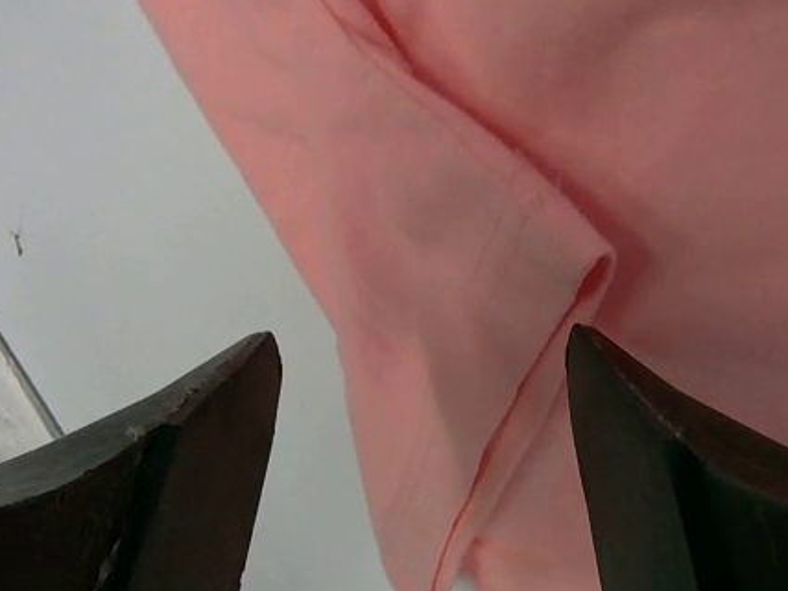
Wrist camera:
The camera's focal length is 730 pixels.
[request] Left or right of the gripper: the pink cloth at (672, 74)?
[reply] Right.
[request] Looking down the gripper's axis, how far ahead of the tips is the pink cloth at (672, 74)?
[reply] 3.6 centimeters.
